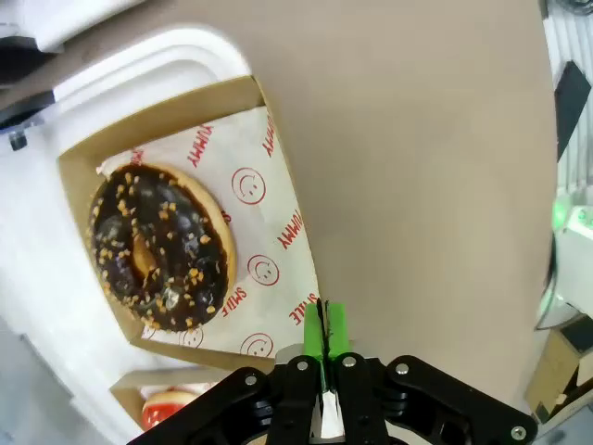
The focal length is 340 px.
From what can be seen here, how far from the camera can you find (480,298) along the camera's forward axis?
0.952 feet

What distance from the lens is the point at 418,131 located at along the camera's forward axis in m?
0.223

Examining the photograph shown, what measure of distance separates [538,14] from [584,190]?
359mm

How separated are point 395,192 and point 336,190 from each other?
44 mm

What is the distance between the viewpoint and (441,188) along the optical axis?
0.794ft

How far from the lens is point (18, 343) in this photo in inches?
9.79

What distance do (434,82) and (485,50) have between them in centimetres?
5.4

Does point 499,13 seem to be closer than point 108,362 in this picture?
Yes

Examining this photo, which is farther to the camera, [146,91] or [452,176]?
[452,176]

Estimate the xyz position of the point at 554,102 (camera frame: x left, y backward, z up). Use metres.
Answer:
(-0.227, -0.217, 0.109)

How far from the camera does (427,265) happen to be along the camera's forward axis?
0.269 metres

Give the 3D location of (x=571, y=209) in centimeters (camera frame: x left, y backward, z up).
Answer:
(-43.6, -40.2, 2.8)

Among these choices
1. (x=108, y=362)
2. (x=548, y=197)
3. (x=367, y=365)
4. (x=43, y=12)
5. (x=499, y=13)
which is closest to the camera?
(x=367, y=365)

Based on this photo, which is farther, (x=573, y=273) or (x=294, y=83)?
(x=573, y=273)

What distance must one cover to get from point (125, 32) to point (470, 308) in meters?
0.372

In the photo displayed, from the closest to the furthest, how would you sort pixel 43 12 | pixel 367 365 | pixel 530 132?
pixel 367 365 < pixel 43 12 < pixel 530 132

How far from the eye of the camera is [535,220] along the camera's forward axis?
0.855 ft

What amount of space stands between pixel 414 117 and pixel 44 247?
0.315 meters

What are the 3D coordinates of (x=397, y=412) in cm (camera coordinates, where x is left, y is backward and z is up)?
(-3.3, -9.5, -6.1)

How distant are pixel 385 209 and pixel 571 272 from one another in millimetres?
391

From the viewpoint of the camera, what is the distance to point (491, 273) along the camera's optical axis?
10.99 inches

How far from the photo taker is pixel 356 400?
83 mm

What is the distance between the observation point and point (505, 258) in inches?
10.78
